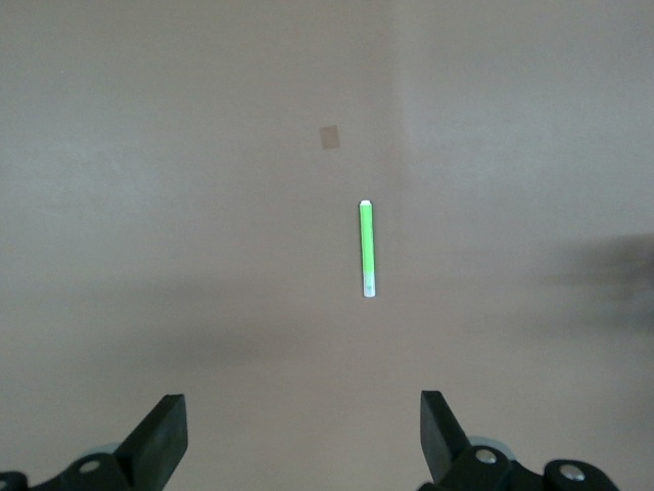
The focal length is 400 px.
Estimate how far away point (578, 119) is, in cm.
52.9
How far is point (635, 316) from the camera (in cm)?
55.5
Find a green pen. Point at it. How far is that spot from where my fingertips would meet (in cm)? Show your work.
Where the fingertips would meet: pixel (305, 399), depth ≈ 16.4 cm
Green pen: pixel (364, 207), depth ≈ 53.9 cm
Forward = object depth - fingertip depth = 53.9 - 16.4 = 37.5 cm
Right of the fingertips ≈ 5.7 cm
Down from the fingertips ≈ -12.0 cm
Total distance = sqrt(forward^2 + right^2 + down^2) = sqrt(37.5^2 + 5.7^2 + (-12.0)^2) = 39.8 cm
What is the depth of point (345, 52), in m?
0.524
